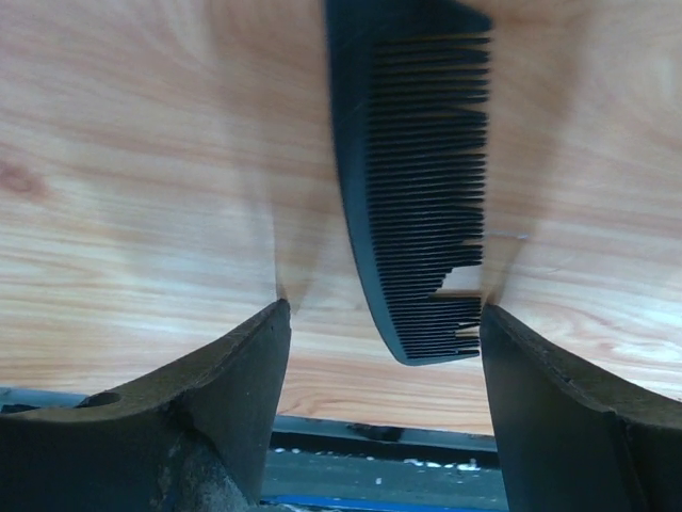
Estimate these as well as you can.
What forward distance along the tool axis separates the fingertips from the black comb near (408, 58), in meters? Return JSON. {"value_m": 0.010}
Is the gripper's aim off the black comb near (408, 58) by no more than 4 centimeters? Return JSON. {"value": false}
